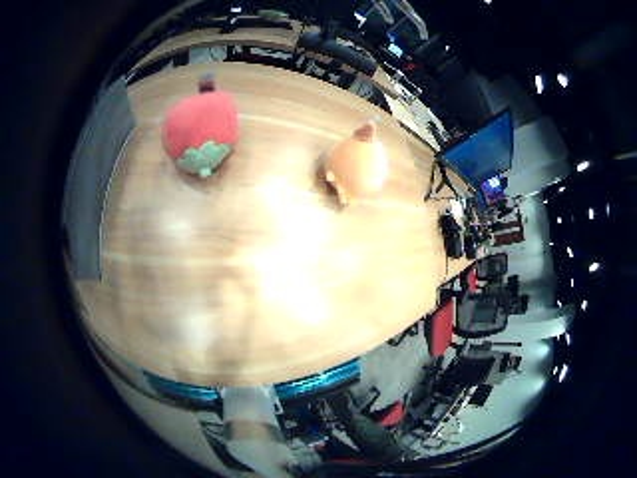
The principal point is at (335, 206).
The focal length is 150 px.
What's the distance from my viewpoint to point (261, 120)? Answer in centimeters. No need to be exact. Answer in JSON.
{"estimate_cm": 25}
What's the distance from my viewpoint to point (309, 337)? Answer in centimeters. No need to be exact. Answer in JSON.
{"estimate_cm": 20}
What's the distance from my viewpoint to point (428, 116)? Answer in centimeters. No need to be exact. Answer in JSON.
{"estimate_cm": 70}
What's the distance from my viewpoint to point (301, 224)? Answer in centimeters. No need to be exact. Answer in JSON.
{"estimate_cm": 24}
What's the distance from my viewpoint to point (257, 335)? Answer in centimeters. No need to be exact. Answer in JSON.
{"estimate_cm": 17}
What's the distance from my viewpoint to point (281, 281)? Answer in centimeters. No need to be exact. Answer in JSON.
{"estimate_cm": 21}
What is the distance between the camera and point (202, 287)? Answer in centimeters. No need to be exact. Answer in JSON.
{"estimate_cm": 15}
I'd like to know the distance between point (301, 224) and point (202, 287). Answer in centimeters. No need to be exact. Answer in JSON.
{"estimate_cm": 18}
